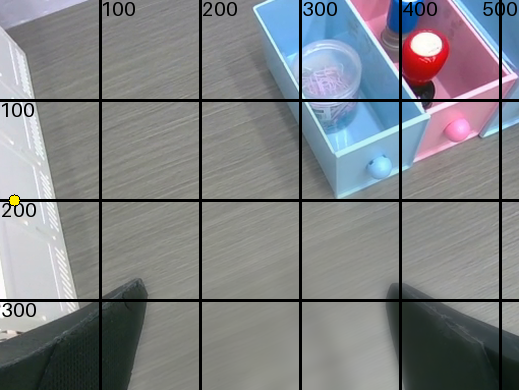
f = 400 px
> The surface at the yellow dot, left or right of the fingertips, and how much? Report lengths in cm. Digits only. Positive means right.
-19.9
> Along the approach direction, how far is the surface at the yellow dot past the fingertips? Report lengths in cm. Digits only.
14.0
